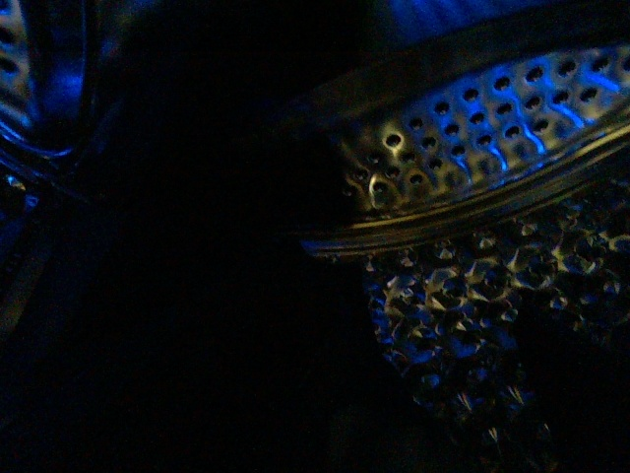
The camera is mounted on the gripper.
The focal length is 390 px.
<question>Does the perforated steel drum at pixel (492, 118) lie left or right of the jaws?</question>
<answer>Right for the perforated steel drum at pixel (492, 118).</answer>
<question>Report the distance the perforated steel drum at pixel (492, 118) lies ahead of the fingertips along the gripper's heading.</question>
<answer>22.7 centimeters or so.</answer>
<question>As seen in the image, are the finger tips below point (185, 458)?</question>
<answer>No.</answer>
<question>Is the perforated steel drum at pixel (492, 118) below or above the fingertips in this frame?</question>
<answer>In the frame, the perforated steel drum at pixel (492, 118) is above the fingertips.</answer>
